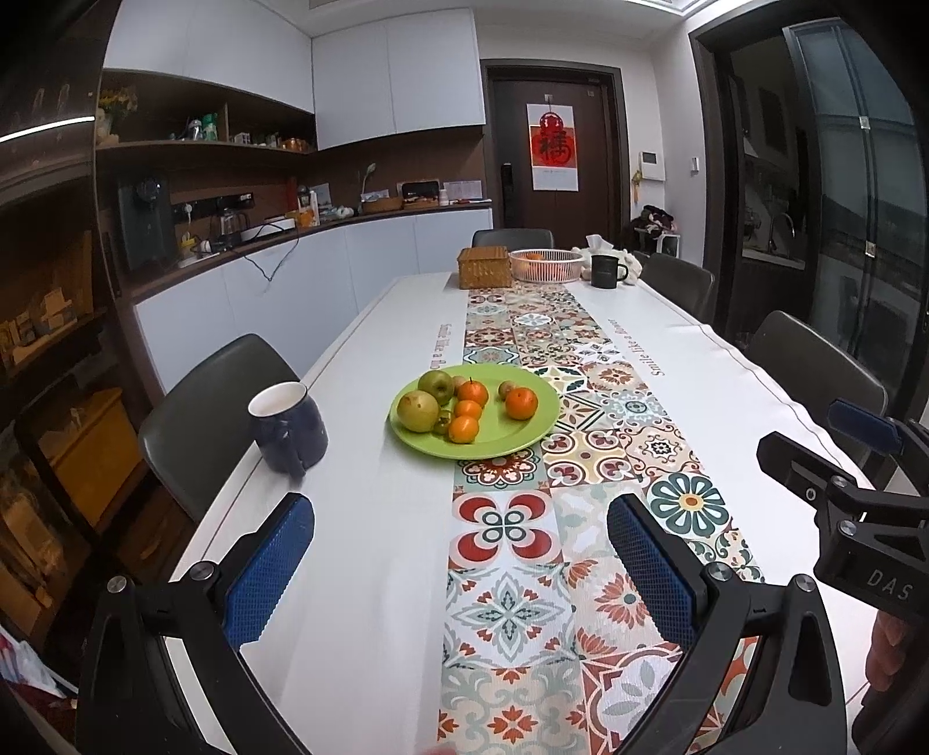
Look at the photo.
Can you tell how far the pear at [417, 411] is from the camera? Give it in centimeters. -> 41.0 centimeters.
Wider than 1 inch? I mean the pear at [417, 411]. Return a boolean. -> True
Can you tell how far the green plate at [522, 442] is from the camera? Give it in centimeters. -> 39.5 centimeters.
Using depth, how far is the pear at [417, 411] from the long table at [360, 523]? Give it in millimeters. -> 144 millimeters.
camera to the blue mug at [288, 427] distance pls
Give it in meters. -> 0.368 meters.
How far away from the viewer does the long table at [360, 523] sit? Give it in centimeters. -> 33.2 centimeters.
